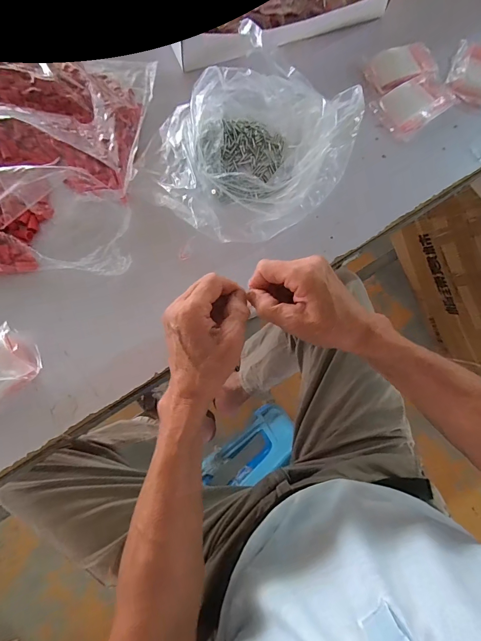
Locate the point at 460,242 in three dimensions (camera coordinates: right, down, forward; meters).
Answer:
(0.560, -0.198, 0.868)

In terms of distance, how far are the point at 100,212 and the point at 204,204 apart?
136mm

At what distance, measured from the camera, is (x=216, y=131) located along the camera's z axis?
42.3cm

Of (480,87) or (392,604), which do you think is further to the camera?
(480,87)

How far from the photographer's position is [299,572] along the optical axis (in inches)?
11.97

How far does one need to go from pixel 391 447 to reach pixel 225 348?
1.134 feet

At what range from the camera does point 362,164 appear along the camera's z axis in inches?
18.90

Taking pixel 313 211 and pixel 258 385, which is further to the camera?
pixel 258 385

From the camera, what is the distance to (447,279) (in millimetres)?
970

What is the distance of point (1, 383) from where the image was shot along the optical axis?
0.368 meters

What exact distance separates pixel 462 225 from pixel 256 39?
0.683m

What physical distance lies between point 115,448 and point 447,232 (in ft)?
3.064

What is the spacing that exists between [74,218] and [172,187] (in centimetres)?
13.0

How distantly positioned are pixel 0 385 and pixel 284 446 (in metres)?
0.476

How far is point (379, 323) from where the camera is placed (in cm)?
32.1

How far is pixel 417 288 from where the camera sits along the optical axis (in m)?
1.123

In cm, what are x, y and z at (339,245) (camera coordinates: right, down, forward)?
(12.9, -9.7, 44.5)

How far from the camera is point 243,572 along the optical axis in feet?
1.134

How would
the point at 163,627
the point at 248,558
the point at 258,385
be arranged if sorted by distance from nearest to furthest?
the point at 163,627 < the point at 248,558 < the point at 258,385

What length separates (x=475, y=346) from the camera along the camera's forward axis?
1.000 meters

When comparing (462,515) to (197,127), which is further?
(462,515)

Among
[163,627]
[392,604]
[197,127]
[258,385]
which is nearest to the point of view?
[392,604]

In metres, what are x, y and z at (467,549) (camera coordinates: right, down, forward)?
(0.193, 0.195, 0.290)
